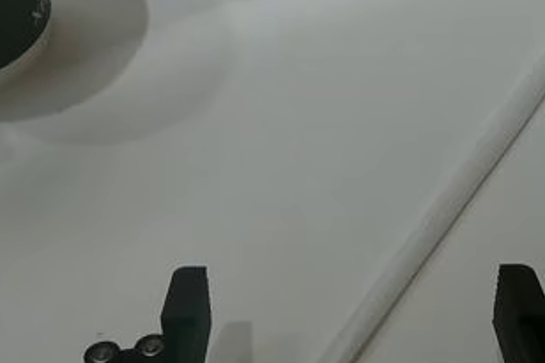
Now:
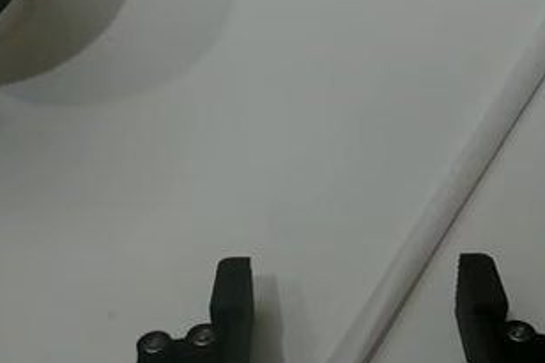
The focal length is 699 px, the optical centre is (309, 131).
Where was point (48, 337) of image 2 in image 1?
[36, 348]
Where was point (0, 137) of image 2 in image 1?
[7, 165]
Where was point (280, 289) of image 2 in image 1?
[257, 318]
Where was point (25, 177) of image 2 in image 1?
[27, 203]
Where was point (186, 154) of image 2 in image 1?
[179, 193]
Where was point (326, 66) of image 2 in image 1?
[312, 125]
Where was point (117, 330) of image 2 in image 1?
hidden
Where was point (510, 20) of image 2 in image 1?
[478, 98]
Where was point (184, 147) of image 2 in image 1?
[178, 187]
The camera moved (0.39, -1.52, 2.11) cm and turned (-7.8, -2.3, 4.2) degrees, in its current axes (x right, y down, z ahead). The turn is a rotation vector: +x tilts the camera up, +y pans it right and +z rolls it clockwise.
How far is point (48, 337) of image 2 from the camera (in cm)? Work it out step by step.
In image 1: (36, 348)
Lens distortion: small
Corrected for the turn = (36, 348) rotated by (7.8, 2.3, -4.2) degrees = (89, 262)
Shift in y = 262 - 337 = -75 px
Pixels from centre = 262 - 131 = 131 px
Depth = (focal length · move down - pixels from centre · move ahead) / shift = (699 · (-1.52) - 131 · 2.11) / (-75) = (-1062.48 - 276.41) / (-75) = -1338.89 / (-75) = 17.9 cm
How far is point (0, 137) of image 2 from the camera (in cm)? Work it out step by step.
In image 1: (7, 165)
Lens distortion: small
Corrected for the turn = (7, 165) rotated by (7.8, 2.3, -4.2) degrees = (39, 91)
Shift in y = 91 - 137 = -46 px
Pixels from centre = 91 - 131 = -40 px
Depth = (focal length · move down - pixels from centre · move ahead) / shift = (699 · (-1.52) - (-40) · 2.11) / (-46) = (-1062.48 - (-84.4)) / (-46) = -978.08 / (-46) = 21.3 cm
